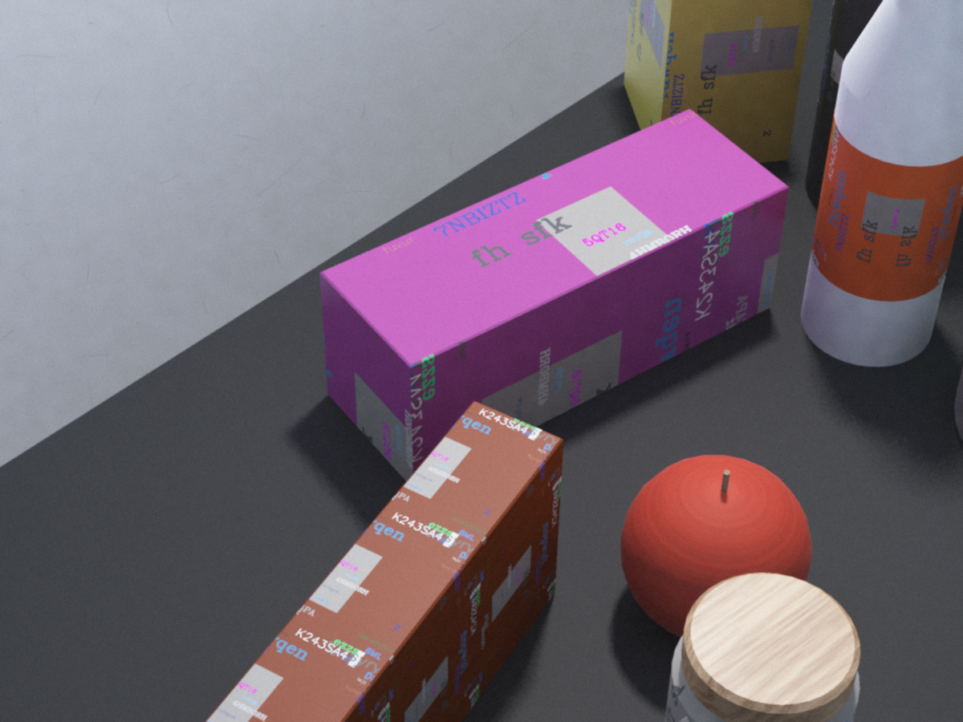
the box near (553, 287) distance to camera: 80.4 centimetres
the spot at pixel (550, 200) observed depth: 84.4 centimetres
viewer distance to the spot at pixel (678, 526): 72.6 centimetres
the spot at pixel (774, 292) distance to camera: 91.1 centimetres
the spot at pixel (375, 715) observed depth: 65.2 centimetres
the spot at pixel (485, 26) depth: 154.7 centimetres
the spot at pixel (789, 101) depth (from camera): 95.5 centimetres
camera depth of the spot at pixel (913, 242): 82.5 centimetres
